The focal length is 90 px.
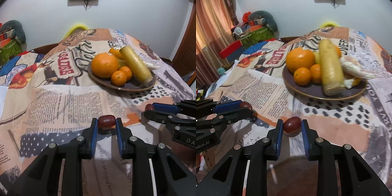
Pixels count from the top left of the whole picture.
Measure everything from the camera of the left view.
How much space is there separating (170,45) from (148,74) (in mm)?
2219

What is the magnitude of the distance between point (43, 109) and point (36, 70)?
15.2 cm

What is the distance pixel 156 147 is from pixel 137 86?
0.539 ft

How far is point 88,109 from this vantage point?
0.552 ft

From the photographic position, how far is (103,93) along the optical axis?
0.643 ft

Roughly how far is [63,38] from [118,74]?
137.0cm

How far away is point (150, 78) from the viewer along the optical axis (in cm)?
17.7

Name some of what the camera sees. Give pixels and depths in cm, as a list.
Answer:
- dark red date [106,121]: 11.5 cm
- tablecloth [49,98]: 17.1 cm

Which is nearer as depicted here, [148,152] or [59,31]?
[148,152]

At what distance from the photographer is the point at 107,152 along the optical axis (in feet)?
0.38

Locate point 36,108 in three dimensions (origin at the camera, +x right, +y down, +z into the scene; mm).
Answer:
(-118, 20, 150)

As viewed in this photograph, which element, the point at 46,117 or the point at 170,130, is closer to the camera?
the point at 170,130

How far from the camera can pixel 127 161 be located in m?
0.11

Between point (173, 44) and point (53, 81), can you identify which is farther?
point (173, 44)

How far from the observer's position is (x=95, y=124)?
10.6cm

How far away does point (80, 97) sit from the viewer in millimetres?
184

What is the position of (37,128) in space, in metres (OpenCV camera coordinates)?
(-0.100, 0.050, 0.125)

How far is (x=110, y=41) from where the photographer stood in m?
0.41
